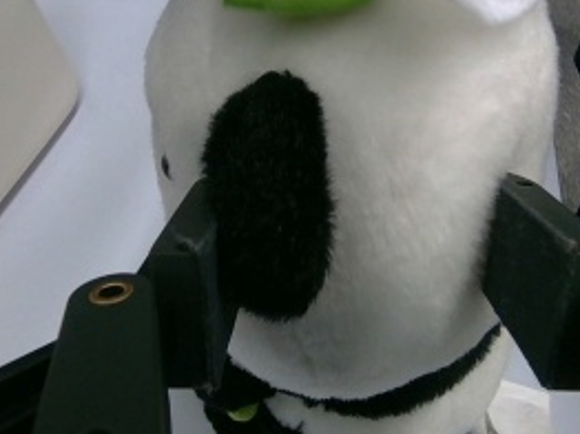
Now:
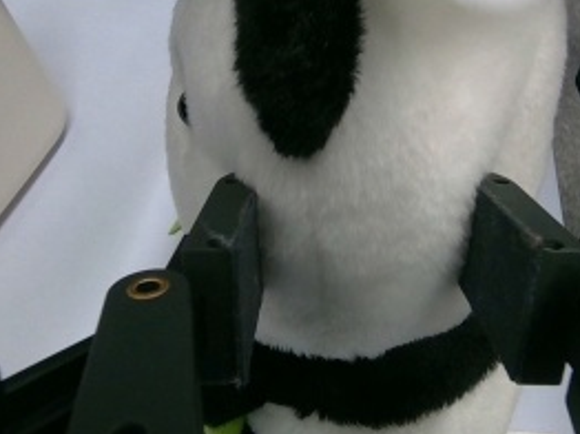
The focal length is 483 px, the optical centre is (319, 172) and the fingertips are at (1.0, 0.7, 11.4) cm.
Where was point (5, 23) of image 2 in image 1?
[25, 2]
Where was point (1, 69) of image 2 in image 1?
[18, 46]
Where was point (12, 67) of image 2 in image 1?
[29, 44]
